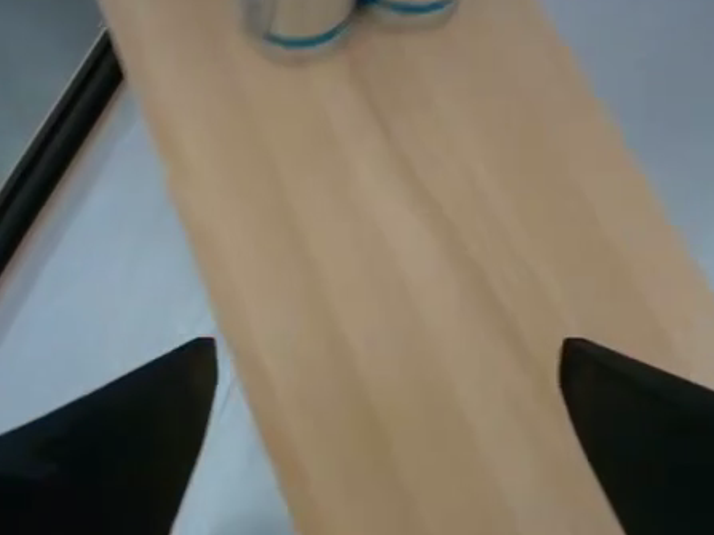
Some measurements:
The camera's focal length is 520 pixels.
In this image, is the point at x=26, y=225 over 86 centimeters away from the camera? nope
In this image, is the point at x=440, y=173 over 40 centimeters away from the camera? nope
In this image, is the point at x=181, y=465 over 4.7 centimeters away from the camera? yep
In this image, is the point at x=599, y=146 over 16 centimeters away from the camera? yep
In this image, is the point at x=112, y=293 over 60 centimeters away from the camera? nope
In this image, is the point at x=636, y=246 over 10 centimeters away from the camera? yep
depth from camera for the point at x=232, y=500 32.4 centimeters or so.
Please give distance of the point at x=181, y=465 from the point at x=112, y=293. approx 29.4 centimeters
